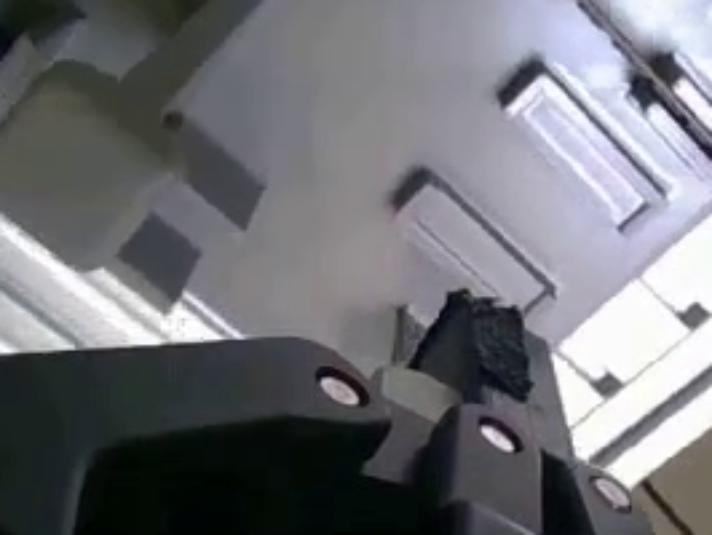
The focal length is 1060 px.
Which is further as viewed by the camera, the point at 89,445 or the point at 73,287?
the point at 73,287

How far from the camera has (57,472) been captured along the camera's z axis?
3.14 inches

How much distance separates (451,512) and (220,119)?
25.4 centimetres

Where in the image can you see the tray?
(330, 30)

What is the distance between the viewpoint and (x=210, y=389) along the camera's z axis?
0.098 m

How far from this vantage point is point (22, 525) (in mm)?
73

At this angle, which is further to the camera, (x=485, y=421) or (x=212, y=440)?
(x=485, y=421)

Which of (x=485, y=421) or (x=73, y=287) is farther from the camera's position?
(x=73, y=287)

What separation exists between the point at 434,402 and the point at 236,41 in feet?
0.706

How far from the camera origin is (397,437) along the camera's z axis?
11.4 centimetres

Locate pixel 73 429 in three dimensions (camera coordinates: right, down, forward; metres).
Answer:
(-0.022, 0.013, 0.086)

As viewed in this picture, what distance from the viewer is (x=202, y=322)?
1.231 ft

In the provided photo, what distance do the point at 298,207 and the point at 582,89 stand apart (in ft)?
0.313

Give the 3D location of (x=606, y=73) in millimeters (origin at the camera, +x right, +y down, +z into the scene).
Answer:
(74, -57, 317)

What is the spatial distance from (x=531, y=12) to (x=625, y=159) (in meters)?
0.051

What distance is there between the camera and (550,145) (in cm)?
32.0

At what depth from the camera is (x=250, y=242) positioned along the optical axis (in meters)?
0.352

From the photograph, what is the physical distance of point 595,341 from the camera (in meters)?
0.362
